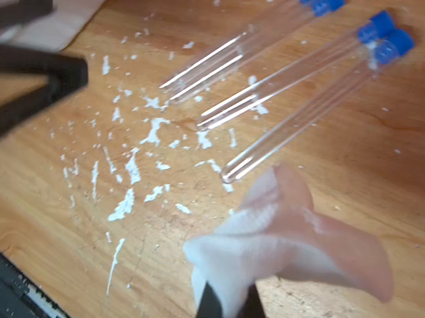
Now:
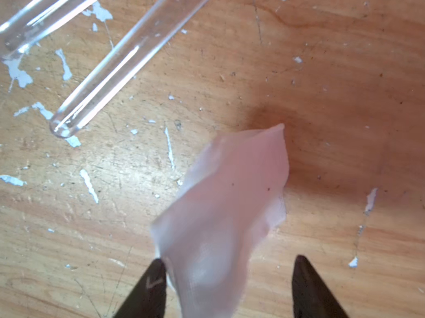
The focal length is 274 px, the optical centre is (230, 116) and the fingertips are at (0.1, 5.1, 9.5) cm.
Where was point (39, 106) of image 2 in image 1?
[211, 162]
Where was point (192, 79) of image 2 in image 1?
[317, 156]
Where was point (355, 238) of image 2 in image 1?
out of view
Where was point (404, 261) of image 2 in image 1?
out of view
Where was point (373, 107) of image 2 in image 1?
out of view
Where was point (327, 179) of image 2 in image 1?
out of view
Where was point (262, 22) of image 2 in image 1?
[369, 123]
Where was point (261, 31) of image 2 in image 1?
[369, 129]
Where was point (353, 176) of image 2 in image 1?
out of view
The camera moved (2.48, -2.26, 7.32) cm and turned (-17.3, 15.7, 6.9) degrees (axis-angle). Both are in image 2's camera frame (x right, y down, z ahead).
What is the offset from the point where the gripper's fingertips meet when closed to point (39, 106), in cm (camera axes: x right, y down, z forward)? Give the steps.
In image 1: (211, 162)
Lens distortion: small
With the camera's turn undone = (211, 162) rotated by (17.3, -15.7, -6.9) degrees = (133, 85)
Disparity in x = 133 − 39 = 94 px
Pixels from centre = 133 − 230 = -97 px
Depth = (focal length × move right − pixels from centre × move ahead) ÷ disparity = (274 × 2.48 − (-97) × 7.32) ÷ 94 = (679.52 − (-710.04)) ÷ 94 = 1389.56 ÷ 94 = 14.8 cm
Right of the camera = (x − centre x) × depth ÷ focal length = (39 − 230) × 14.8 ÷ 274 = -10.3 cm
Down from the camera = (y − centre y) × depth ÷ focal length = (106 − 116) × 14.8 ÷ 274 = -0.5 cm
Offset = (right, down, depth) − fingertips = (-10.3, -0.5, 14.8) − (0.1, 5.1, 9.5) = (-10.4, -5.6, 5.3) cm
Is that point where the fingertips would close? no
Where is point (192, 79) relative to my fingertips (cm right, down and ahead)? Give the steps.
In image 1: (317, 156)
Lens distortion: small
With the camera's turn undone = (317, 156) rotated by (17.3, -15.7, -6.9) degrees = (238, 66)
Disparity in x = 238 − 192 = 46 px
Pixels from centre = 238 − 230 = 8 px
Depth = (focal length × move right − pixels from centre × move ahead) ÷ disparity = (274 × 2.48 − 8 × 7.32) ÷ 46 = (679.52 − 58.56) ÷ 46 = 620.96 ÷ 46 = 13.5 cm
Right of the camera = (x − centre x) × depth ÷ focal length = (192 − 230) × 13.5 ÷ 274 = -1.9 cm
Down from the camera = (y − centre y) × depth ÷ focal length = (79 − 116) × 13.5 ÷ 274 = -1.8 cm
Offset = (right, down, depth) − fingertips = (-1.9, -1.8, 13.5) − (0.1, 5.1, 9.5) = (-2.0, -6.9, 4.0) cm
Is that point where the fingertips would close? no
